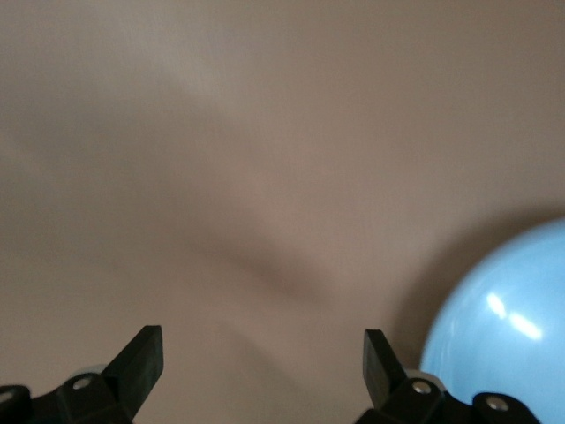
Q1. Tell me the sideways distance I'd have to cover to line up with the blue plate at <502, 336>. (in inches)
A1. right: 5.7 inches

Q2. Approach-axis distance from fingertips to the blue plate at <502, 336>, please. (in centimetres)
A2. roughly 4.3 centimetres

